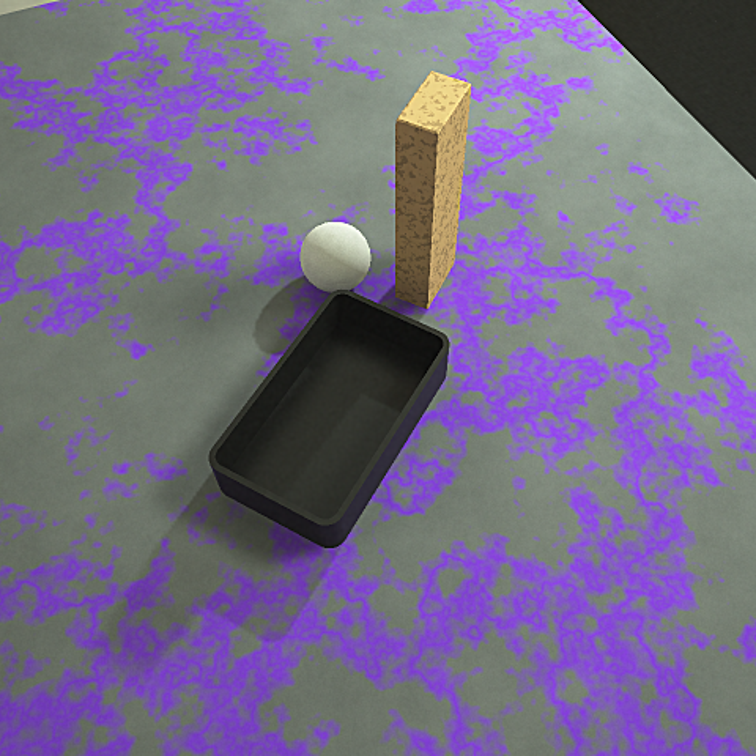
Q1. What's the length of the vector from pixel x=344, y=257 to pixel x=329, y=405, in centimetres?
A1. 8.1 cm

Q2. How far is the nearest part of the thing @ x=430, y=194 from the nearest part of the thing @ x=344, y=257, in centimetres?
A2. 1.6 cm

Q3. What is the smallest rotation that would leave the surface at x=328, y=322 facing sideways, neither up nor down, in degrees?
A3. 2 degrees

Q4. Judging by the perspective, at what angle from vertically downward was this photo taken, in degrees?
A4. 32 degrees

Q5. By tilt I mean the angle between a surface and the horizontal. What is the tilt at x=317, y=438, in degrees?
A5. 0 degrees

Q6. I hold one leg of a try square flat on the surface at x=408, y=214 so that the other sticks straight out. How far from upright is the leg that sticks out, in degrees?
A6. 90 degrees

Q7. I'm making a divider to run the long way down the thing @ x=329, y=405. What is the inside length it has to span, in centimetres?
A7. 11.6 cm

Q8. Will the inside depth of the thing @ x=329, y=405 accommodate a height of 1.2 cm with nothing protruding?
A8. yes

